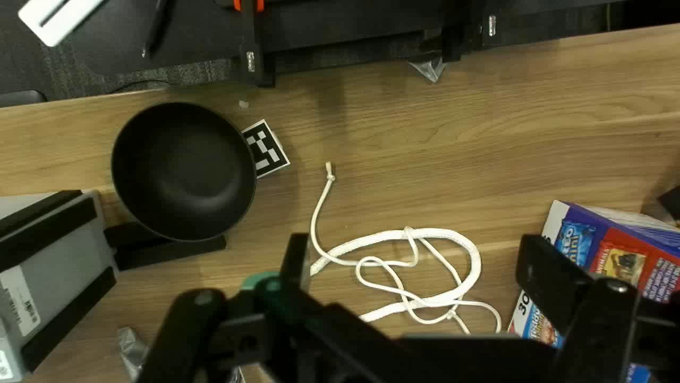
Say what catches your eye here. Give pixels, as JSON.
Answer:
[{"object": "thick rope", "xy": [475, 260]}, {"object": "thin rope", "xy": [314, 221]}]

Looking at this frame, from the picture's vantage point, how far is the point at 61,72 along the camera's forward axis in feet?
3.70

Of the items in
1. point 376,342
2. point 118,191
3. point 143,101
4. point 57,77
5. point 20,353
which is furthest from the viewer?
point 57,77

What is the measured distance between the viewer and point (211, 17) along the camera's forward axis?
0.40 m

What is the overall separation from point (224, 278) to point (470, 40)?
0.46m

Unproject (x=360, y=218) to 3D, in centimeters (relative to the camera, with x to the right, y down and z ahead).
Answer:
(2.9, 3.7, 57.2)

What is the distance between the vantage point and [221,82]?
0.50 metres

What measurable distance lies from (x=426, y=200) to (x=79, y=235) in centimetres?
45.7

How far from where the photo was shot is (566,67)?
52.6 centimetres

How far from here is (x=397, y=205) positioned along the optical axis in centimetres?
56.9

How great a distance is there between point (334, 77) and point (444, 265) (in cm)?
32.6

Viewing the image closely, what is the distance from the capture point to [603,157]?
0.57 meters

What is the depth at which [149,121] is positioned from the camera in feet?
1.55

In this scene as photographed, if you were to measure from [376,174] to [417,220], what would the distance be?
96 mm

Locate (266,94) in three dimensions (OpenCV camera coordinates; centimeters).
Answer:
(-9.9, -13.0, 51.2)

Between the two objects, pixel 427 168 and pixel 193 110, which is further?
pixel 427 168

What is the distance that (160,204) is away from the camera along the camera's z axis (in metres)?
0.51

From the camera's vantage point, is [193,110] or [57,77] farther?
[57,77]
